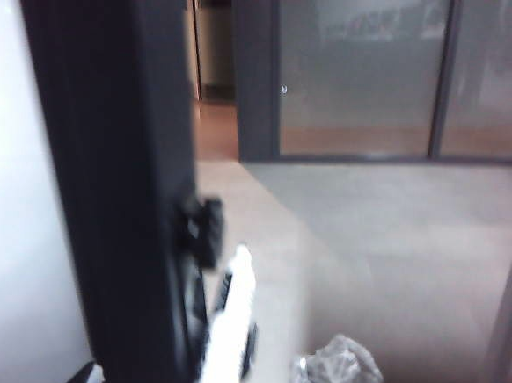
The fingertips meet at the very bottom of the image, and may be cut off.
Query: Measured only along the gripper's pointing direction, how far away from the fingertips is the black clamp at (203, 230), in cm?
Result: Along where the gripper points, the separation between its tips and the black clamp at (203, 230) is 3.2 cm.
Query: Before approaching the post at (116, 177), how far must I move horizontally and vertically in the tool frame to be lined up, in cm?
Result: In the gripper's own frame, pointing the fingers straight at the post at (116, 177) calls for a shift of 2.2 cm to the left and 3.6 cm up.
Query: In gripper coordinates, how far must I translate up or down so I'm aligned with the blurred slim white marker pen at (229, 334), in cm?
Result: The up/down move of the end effector in its own frame that lines it up with the blurred slim white marker pen at (229, 334) is 2.9 cm down.
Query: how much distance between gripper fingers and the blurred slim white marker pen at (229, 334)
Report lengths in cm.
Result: The blurred slim white marker pen at (229, 334) lies roughly 4.5 cm from the fingertips.
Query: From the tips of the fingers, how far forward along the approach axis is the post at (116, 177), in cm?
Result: For the fingertips to be even with the post at (116, 177), the arm must advance 2.7 cm.
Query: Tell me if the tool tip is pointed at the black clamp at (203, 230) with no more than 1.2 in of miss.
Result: Yes.
